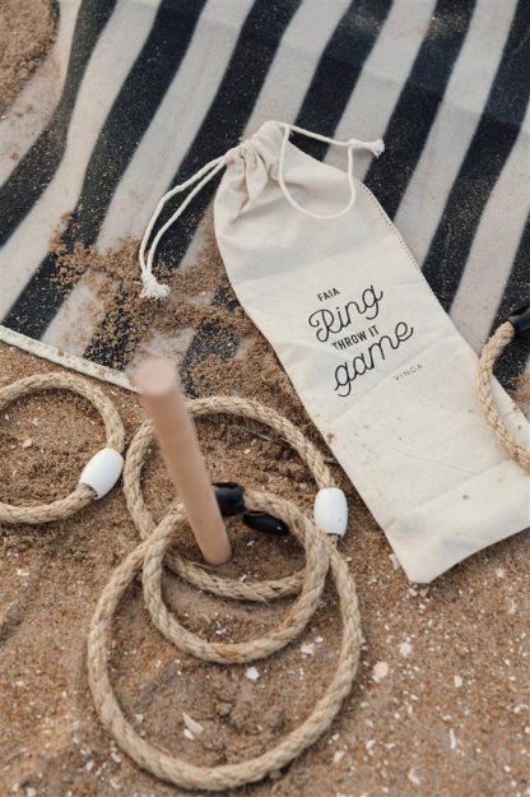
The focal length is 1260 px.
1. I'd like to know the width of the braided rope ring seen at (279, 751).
17.3 centimeters
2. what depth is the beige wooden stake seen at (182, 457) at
71.2 centimeters
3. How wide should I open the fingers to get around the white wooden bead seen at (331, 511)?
2.3 centimeters
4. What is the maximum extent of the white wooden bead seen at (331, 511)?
3.3 centimeters
